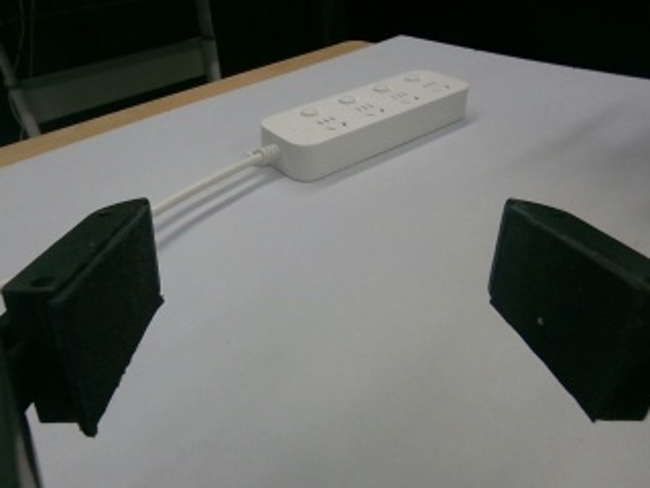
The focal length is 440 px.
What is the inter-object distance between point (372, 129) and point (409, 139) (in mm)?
50

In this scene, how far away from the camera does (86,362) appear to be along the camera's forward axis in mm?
73

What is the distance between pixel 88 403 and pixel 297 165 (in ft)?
0.92

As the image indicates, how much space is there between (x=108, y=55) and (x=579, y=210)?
66.00 inches

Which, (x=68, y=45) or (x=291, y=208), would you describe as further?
(x=68, y=45)

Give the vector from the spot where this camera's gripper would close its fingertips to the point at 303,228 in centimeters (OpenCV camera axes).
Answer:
(-1.7, -1.2, 18.6)

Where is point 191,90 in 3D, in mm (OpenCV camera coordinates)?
(-175, -202, 568)

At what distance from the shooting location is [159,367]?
20.9cm

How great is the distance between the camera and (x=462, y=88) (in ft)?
1.36

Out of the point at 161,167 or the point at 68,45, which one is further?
the point at 68,45

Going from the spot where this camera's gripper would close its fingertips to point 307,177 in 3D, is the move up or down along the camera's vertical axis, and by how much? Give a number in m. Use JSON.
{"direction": "up", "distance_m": 0.053}

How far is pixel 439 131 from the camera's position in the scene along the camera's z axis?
1.371ft

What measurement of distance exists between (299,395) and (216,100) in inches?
15.58

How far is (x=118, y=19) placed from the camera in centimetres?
149.4

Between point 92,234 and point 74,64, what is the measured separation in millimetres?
1760

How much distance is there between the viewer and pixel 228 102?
489mm

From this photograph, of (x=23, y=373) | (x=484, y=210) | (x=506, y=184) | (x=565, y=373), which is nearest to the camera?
(x=23, y=373)

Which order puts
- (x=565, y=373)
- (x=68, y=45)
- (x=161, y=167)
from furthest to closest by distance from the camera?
(x=68, y=45) > (x=161, y=167) > (x=565, y=373)

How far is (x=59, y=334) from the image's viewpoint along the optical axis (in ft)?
0.22

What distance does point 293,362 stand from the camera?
0.695 feet

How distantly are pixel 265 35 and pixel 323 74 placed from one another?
126.8 centimetres

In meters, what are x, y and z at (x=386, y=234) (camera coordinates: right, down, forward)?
(0.040, -0.006, 0.292)

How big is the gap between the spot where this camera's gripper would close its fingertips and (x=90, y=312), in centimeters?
5.8

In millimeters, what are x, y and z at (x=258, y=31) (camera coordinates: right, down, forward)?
(-252, -804, 1651)

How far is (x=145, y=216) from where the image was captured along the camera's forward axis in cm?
9.6

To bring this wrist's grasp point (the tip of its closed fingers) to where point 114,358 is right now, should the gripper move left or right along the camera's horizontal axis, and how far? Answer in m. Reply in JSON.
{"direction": "left", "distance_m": 0.043}
